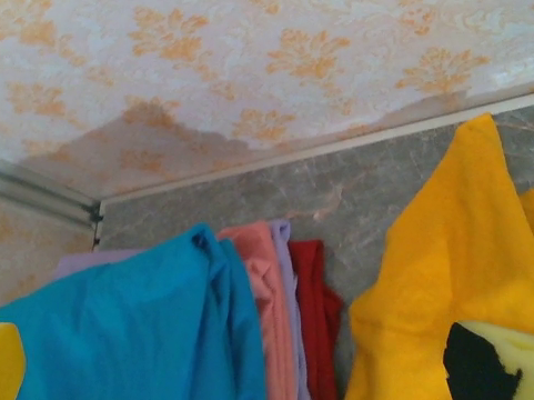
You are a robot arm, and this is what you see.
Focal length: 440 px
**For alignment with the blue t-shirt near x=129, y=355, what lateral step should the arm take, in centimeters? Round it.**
6 centimeters left, approximately.

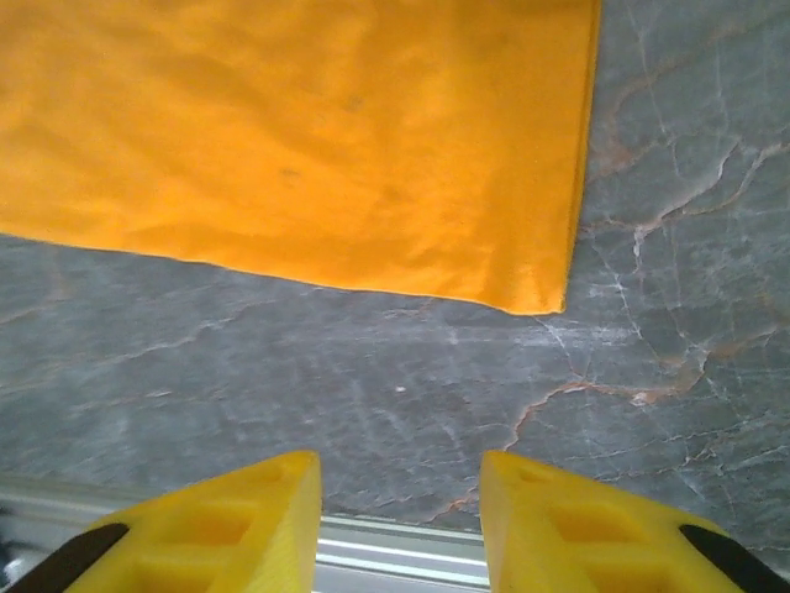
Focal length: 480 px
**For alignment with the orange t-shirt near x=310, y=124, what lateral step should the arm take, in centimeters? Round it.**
3 centimeters left, approximately.

